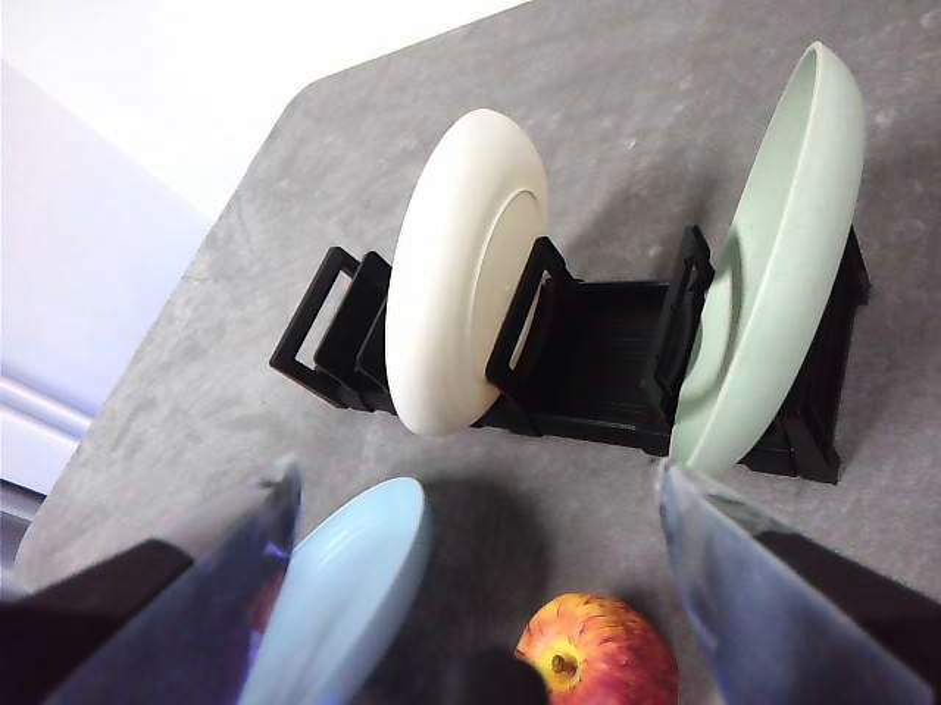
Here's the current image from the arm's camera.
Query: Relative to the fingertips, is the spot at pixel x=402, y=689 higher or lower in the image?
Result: lower
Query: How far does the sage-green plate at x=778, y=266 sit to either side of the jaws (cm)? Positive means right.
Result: 9.5
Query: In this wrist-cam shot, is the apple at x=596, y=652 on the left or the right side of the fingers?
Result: right
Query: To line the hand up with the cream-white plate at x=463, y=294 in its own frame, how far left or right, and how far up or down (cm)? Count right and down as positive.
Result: -0.9, 2.2
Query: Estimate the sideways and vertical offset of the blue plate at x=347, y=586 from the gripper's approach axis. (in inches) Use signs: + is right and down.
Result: -3.0, 7.4
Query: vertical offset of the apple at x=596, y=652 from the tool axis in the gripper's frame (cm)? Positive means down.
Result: 15.3
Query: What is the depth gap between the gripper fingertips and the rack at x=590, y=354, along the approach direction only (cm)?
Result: 29.9
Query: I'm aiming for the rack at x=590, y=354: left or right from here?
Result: right
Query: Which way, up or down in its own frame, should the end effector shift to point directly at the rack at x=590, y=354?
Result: down
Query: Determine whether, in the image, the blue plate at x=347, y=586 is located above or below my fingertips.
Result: below
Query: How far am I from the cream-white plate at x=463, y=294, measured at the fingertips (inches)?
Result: 8.2
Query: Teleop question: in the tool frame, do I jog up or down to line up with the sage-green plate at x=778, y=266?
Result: up
